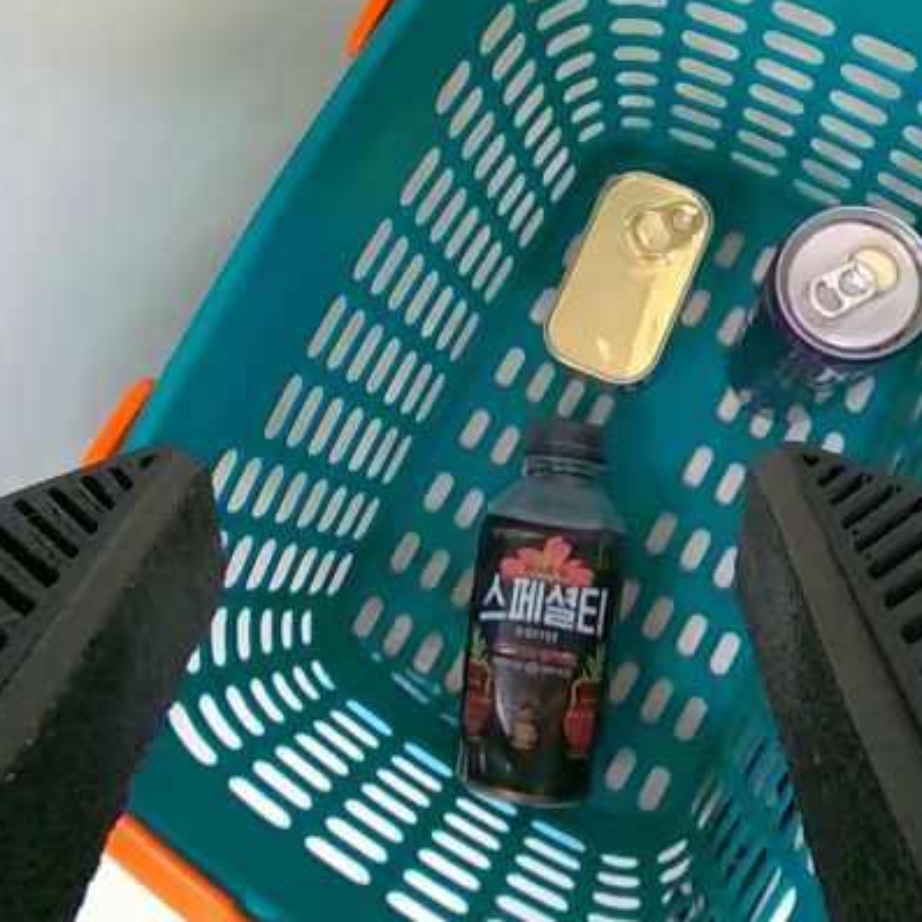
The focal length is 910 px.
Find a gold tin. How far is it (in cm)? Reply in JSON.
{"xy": [628, 279], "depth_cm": 42.7}
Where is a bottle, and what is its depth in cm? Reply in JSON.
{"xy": [546, 581], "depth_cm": 38.5}
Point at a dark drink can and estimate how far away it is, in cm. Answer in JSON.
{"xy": [846, 296], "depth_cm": 31.1}
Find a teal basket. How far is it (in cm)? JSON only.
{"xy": [618, 12], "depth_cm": 38.3}
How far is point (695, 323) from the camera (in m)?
0.469
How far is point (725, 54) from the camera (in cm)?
39.0
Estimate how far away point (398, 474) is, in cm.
44.7
